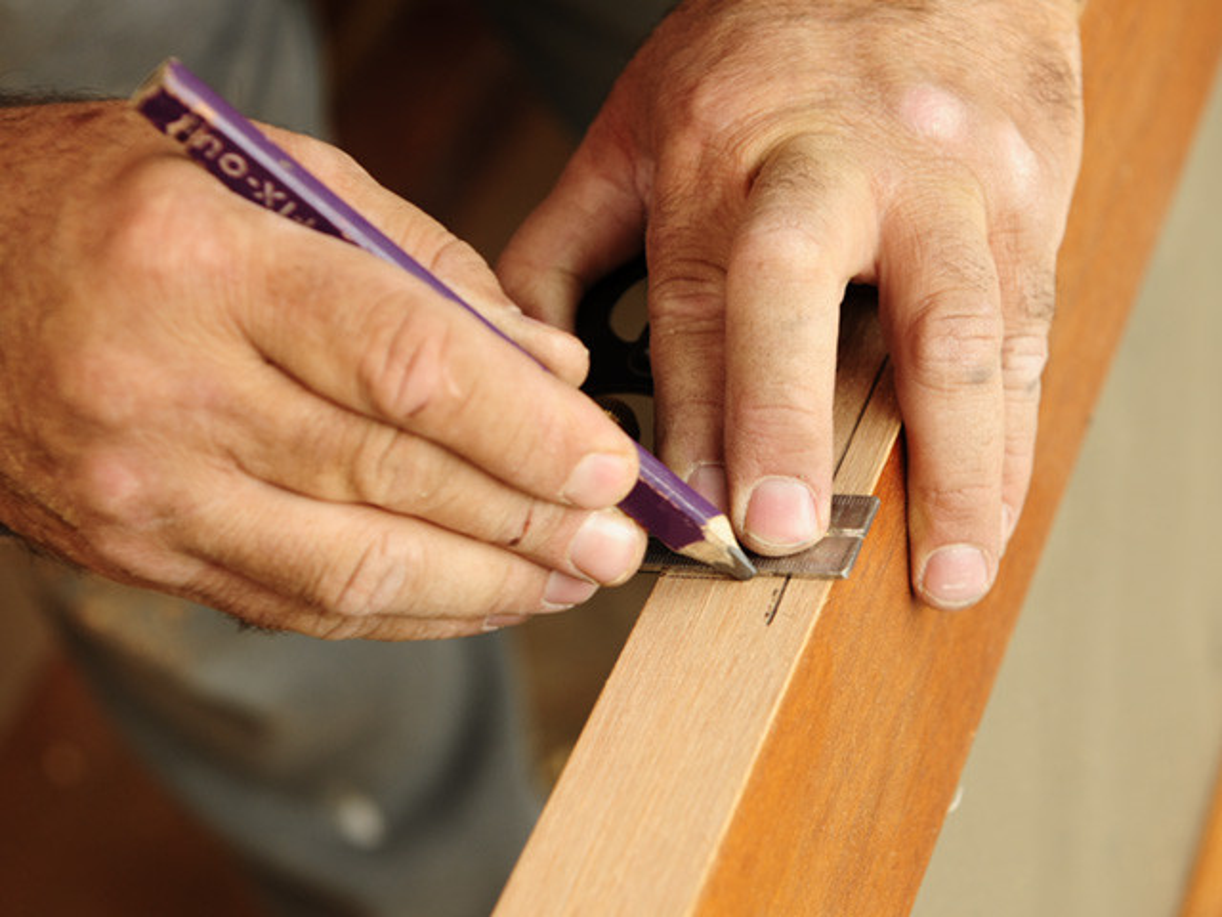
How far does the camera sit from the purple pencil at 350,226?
34.1cm
